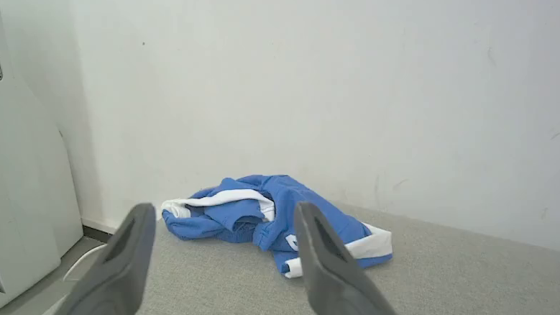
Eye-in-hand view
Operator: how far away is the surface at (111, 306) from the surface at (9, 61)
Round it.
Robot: The actual distance between the surface at (9, 61) and the surface at (111, 306) is close to 86 cm.
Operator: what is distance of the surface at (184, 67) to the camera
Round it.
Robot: Measured from the camera, the surface at (184, 67) is 76 cm away.
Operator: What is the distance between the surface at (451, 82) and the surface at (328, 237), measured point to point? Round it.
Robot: distance from the surface at (451, 82) to the surface at (328, 237) is roughly 60 cm
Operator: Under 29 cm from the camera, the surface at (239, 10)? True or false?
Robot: false
